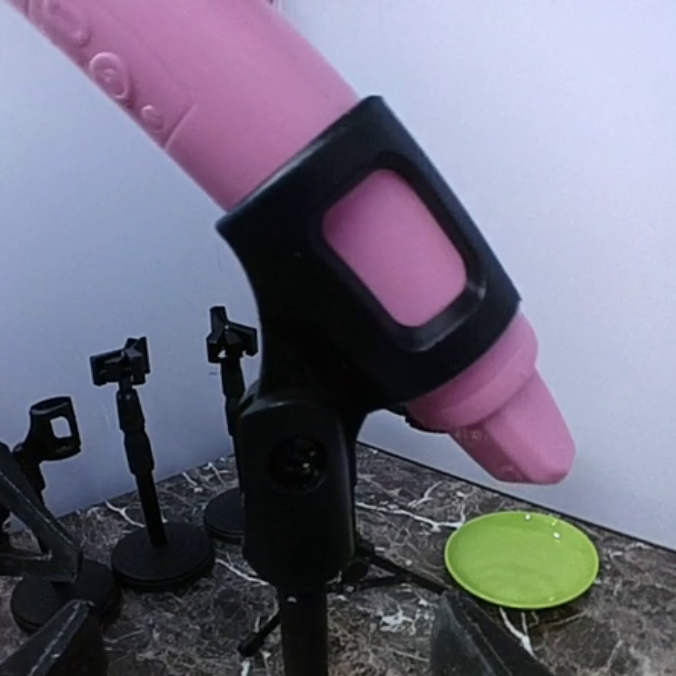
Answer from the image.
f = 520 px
**Question:** Is the stand near (161,558)'s pixel x-coordinate greater than half the image width?
**Answer:** No

**Question:** To tow the green plate near (521,561) further from the centre of the photo, which side of it should the rope be tied to, left or right?
**Answer:** Right

**Question:** Which side edge, left or right, would the green plate near (521,561) leave the frame through if it took the longest horizontal path out?
**Answer:** Left

